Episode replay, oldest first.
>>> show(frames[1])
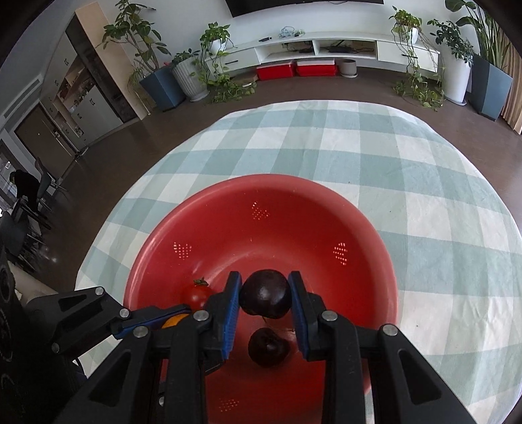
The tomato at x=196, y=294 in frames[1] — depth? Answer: Approximately 15.2 cm
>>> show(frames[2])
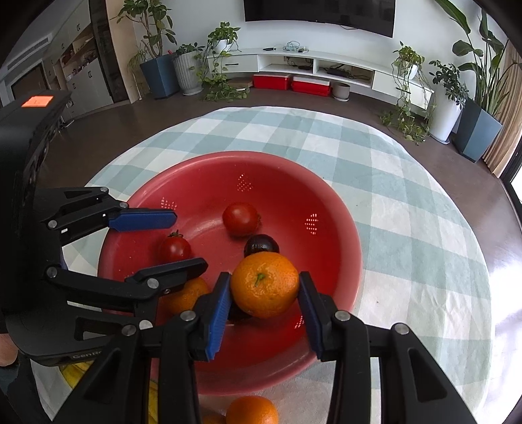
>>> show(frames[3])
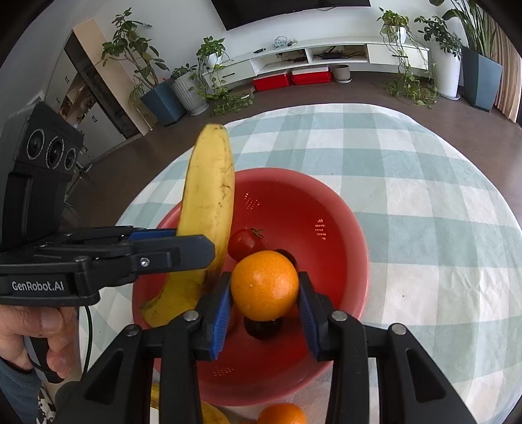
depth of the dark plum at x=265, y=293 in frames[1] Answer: Approximately 10.1 cm
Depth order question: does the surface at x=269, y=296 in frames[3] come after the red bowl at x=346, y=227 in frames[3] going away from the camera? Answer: No
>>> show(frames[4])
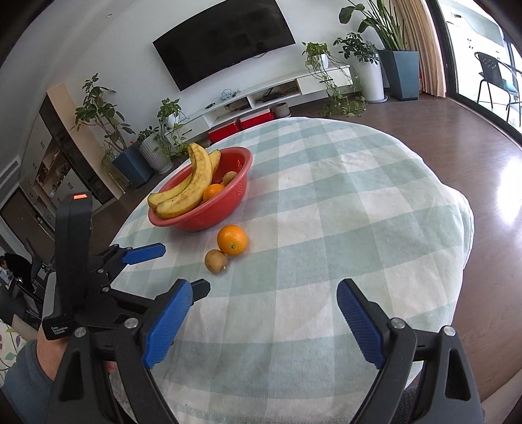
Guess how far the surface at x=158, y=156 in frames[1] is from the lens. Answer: Approximately 146.7 cm
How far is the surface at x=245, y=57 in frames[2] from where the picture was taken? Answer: Approximately 144.1 cm
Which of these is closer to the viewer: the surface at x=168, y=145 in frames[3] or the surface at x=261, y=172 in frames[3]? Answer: The surface at x=261, y=172 in frames[3]
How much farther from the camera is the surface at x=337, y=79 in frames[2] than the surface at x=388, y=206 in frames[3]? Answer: 118.5 cm
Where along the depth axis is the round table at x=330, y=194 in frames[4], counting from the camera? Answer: Approximately 25.6 cm
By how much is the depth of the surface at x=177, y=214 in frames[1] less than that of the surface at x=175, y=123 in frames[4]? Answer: 172.3 cm
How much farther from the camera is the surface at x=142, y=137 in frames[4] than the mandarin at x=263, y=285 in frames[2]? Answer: 187.9 cm
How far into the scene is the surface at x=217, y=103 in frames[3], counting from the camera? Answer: Approximately 180.9 cm
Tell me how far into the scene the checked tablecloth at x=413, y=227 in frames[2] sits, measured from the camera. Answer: Approximately 19.1 cm
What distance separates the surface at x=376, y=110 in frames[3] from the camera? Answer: Approximately 29.1 cm
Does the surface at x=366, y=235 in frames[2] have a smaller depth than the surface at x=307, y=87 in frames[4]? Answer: Yes
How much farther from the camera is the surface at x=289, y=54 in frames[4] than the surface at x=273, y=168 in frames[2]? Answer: 146.8 cm
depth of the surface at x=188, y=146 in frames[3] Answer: Approximately 159.7 cm
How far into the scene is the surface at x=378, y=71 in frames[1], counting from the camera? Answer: Approximately 136.8 cm
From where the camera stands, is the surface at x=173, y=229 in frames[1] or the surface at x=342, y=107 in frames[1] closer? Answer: The surface at x=173, y=229 in frames[1]
